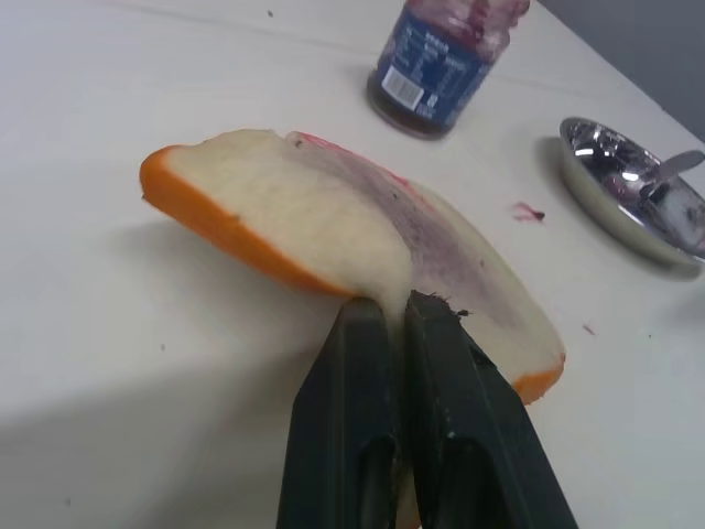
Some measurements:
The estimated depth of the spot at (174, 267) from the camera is thirteen centimetres.
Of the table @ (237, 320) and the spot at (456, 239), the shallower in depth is the table @ (237, 320).
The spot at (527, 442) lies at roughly six centimetres from the camera.
